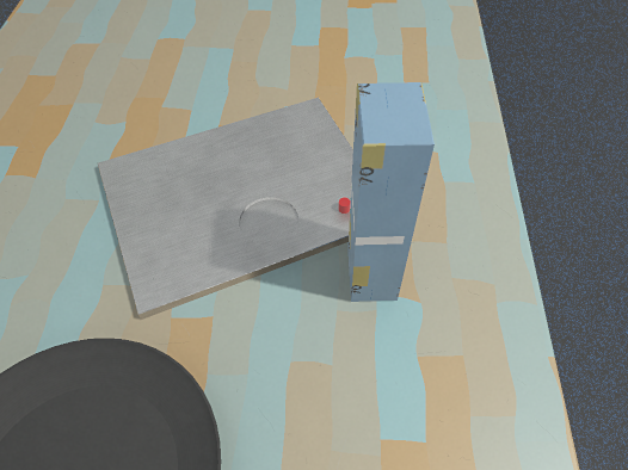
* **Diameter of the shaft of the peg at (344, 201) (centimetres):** 1.0
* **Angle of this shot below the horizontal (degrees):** 54
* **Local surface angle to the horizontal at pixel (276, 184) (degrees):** 0
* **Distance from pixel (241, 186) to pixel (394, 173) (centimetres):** 20.4
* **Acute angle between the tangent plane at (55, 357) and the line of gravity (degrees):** 57
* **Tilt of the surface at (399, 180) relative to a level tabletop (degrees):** 90
